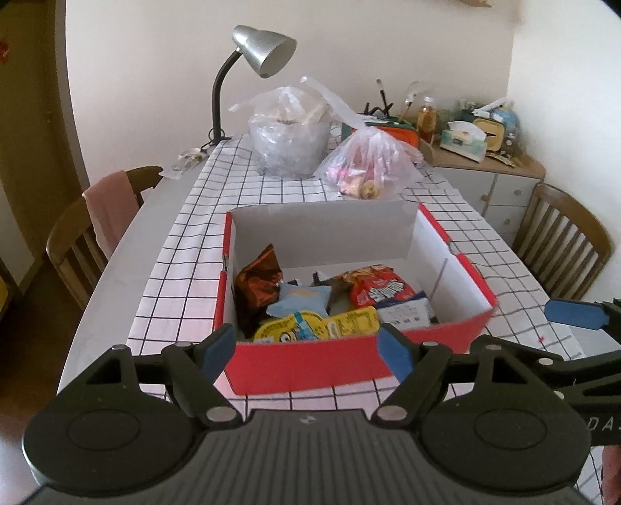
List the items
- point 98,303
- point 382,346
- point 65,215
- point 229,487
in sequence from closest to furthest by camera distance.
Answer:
1. point 229,487
2. point 382,346
3. point 98,303
4. point 65,215

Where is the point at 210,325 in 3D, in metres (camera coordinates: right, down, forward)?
(-0.124, 0.085, 0.351)

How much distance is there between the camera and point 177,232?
0.502 meters

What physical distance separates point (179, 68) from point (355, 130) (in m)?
0.683

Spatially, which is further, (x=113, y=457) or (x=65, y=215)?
(x=65, y=215)

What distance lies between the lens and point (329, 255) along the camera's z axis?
1.425 feet

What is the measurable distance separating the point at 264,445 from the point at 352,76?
3.565 feet

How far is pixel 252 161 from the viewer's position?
0.787 metres

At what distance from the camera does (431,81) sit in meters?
0.901

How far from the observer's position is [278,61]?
62.6cm

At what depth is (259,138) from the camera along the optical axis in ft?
2.131

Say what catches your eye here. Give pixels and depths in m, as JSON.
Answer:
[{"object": "red cardboard box", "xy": [311, 365], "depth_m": 0.243}, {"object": "brown foil bag", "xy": [258, 286], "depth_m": 0.326}, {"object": "red snack bag", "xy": [380, 288], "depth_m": 0.357}, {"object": "small white packet", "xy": [404, 313], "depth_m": 0.306}, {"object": "cluttered sideboard", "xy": [489, 171], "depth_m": 0.818}, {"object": "light blue packet", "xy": [301, 301], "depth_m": 0.281}]

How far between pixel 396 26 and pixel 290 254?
0.956 m

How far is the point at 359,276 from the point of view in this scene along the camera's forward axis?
367 millimetres

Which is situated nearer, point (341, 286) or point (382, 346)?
point (382, 346)

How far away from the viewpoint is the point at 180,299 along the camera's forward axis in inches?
15.00

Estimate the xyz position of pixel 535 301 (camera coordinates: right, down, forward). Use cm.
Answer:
(38.9, 7.3, 37.9)
